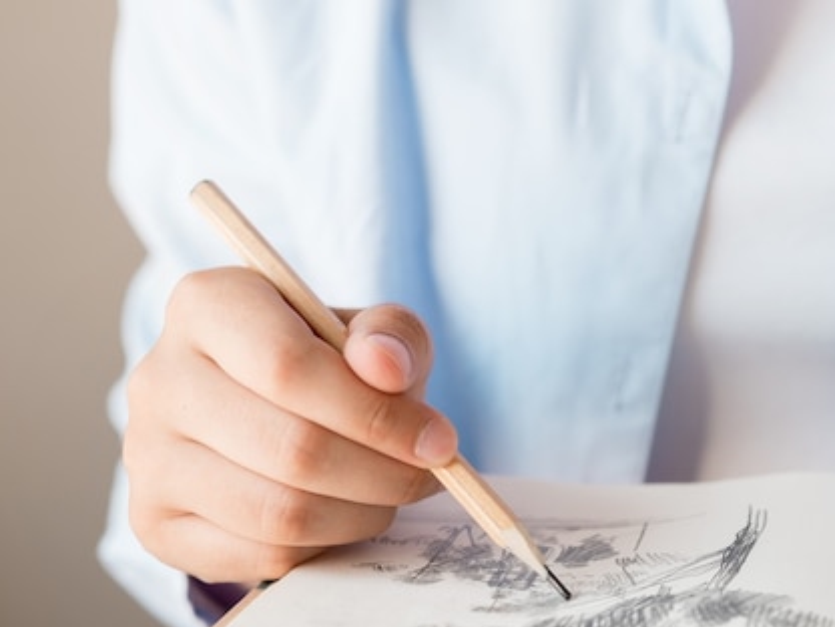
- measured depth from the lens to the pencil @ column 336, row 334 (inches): 25.6
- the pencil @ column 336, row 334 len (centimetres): 16.0
